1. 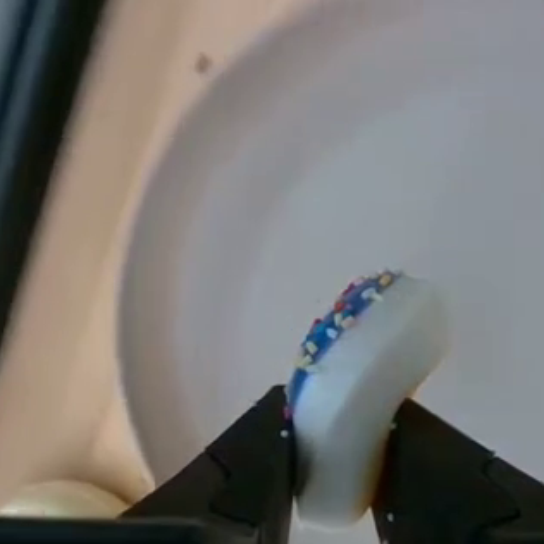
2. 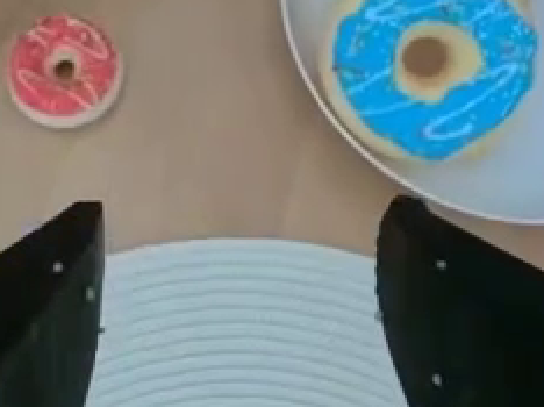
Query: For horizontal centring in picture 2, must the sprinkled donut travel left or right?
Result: Right
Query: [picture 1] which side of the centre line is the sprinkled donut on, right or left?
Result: Right
